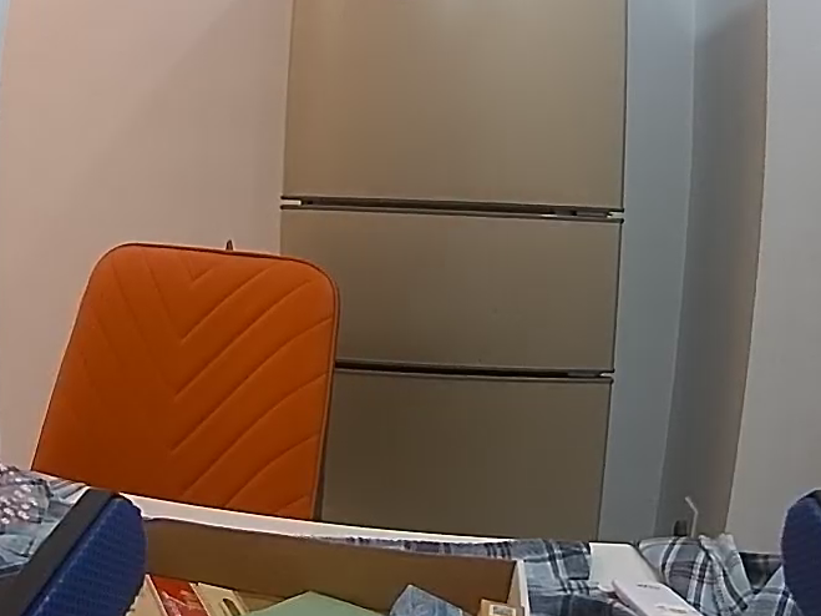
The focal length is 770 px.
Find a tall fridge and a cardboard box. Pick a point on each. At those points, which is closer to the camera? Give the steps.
Tall fridge: pixel (456, 69), depth ≈ 112.0 cm
Cardboard box: pixel (256, 553), depth ≈ 40.7 cm
Compare the depths: 40.7 < 112.0
Answer: cardboard box
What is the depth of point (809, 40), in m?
1.181
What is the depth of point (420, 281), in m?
1.144
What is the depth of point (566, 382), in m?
1.154
